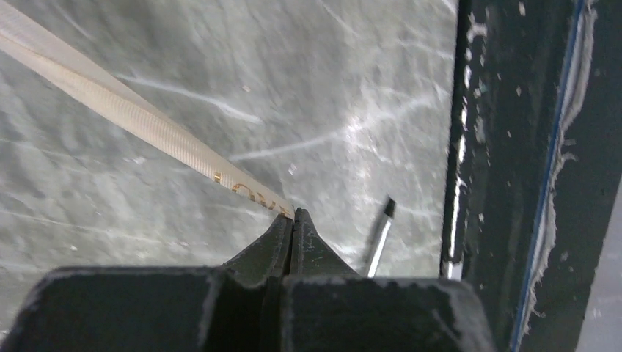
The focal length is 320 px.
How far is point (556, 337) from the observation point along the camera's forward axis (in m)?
0.24

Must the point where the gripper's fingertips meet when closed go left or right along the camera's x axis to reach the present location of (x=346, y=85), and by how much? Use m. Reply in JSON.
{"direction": "right", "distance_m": 0.024}

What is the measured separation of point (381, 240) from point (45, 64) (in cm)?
18.3

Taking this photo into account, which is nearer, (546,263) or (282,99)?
(282,99)

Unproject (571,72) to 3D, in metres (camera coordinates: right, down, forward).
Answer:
(0.145, -0.058, 0.174)

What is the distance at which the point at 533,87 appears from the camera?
6.89 inches

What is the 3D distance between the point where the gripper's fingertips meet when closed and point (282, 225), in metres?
0.03

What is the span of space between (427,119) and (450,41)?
0.04 meters

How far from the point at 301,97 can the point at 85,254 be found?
0.448 feet

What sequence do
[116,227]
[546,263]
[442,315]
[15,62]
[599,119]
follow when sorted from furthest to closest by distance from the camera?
[546,263] > [599,119] > [116,227] > [15,62] > [442,315]

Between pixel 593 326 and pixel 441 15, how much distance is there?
10.68 inches

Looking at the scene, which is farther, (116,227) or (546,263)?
(546,263)

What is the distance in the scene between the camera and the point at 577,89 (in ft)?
0.58

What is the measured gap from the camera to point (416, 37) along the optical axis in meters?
0.16

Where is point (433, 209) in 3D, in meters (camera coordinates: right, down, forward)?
(0.075, 0.019, 0.191)

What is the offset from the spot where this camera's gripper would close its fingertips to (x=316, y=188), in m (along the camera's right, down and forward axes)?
(0.010, -0.012, 0.024)

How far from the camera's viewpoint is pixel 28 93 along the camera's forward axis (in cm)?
13.5

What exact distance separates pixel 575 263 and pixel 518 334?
0.07 m

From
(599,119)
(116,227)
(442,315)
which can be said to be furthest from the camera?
(599,119)

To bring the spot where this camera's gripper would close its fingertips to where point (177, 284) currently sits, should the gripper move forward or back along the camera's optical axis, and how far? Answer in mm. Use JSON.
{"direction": "back", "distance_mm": 116}

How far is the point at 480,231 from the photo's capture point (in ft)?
0.66

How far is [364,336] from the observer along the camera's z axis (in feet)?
0.10

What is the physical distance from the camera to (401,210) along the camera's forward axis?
0.615 ft

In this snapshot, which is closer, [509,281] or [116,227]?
[116,227]

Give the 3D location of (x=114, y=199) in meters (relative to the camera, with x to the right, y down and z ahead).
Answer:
(-0.096, 0.010, 0.155)

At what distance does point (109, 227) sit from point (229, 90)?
0.09m

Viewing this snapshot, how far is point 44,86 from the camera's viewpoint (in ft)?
0.44
